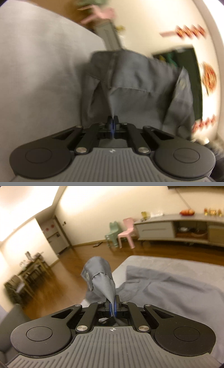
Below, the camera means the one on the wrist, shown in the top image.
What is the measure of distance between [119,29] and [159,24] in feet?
2.393

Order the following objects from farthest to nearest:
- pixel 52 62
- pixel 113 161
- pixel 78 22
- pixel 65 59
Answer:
pixel 78 22, pixel 65 59, pixel 52 62, pixel 113 161

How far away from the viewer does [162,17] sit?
1.311 m

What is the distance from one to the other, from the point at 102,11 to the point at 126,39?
0.800 m

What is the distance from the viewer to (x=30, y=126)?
10.5 cm

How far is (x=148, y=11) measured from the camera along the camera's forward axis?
133.7cm

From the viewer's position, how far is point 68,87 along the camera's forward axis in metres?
0.208

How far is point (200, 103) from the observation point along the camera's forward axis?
1417 mm

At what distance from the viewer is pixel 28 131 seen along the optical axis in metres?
0.100

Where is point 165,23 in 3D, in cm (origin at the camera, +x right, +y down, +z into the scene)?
(91.8, -125.6, 132.8)

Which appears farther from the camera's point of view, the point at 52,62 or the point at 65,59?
the point at 65,59

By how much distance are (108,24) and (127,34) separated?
1.376 feet

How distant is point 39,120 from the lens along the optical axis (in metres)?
0.123

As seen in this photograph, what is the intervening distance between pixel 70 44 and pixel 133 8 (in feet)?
6.297

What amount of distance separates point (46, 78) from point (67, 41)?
128 millimetres

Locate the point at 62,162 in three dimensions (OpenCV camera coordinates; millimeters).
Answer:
(-28, 39, 44)

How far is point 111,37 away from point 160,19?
99.6 centimetres

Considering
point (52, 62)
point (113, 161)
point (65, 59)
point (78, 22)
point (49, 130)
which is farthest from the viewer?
point (78, 22)

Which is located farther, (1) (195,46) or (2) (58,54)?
(1) (195,46)

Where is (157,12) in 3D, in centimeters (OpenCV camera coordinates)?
(80.8, -148.1, 129.6)

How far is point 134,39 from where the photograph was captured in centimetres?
156.4

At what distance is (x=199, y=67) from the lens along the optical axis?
1329mm

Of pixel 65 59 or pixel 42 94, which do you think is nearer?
pixel 42 94
